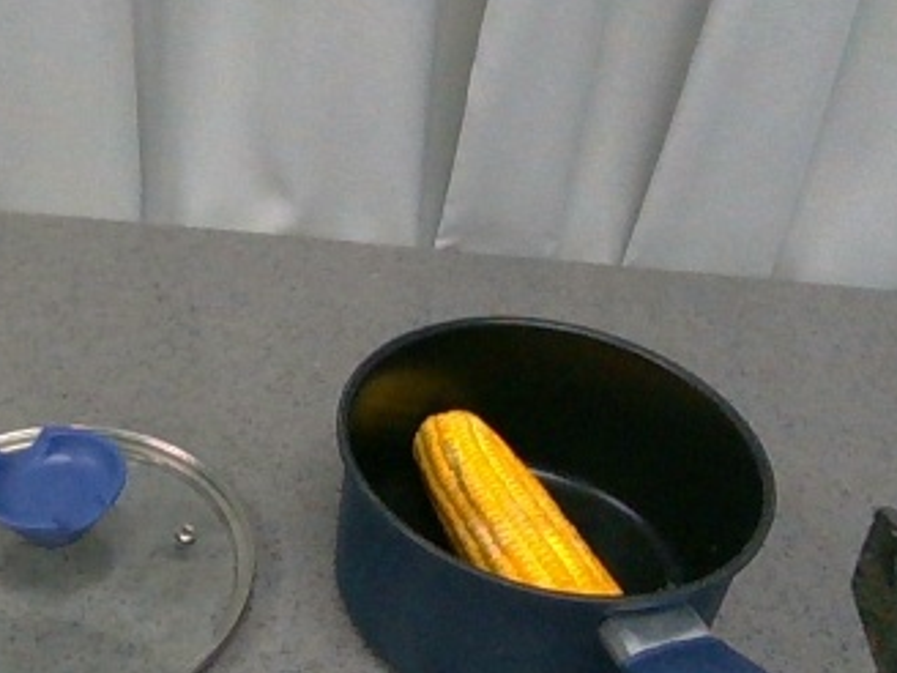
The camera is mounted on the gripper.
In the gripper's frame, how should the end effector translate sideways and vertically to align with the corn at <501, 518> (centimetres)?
7.4 right, then 21.1 down

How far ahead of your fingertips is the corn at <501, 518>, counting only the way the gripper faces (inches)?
10.3

